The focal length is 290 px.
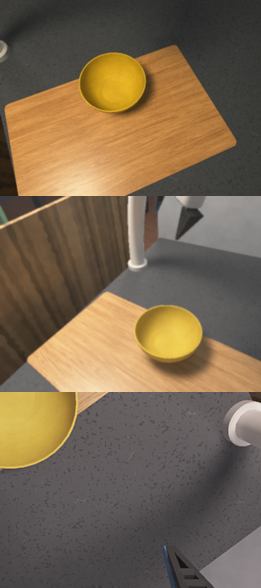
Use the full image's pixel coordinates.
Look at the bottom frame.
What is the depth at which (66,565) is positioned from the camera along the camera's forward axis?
0.629 m

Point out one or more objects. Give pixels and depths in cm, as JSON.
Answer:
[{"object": "bowl", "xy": [5, 397], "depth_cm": 42.1}]

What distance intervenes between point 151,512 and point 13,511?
29.3 cm

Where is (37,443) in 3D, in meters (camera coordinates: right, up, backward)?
(-0.150, 0.075, -0.441)

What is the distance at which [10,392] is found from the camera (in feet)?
1.379

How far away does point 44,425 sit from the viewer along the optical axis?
447 millimetres

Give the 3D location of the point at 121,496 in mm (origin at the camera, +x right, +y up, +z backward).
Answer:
(-20, -14, -596)

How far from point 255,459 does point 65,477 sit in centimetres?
42.2

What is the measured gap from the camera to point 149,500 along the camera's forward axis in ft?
2.053

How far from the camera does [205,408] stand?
1.864 ft

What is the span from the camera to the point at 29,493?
520 mm

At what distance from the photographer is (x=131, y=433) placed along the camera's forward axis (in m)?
0.538

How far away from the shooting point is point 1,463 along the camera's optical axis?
40.4 cm
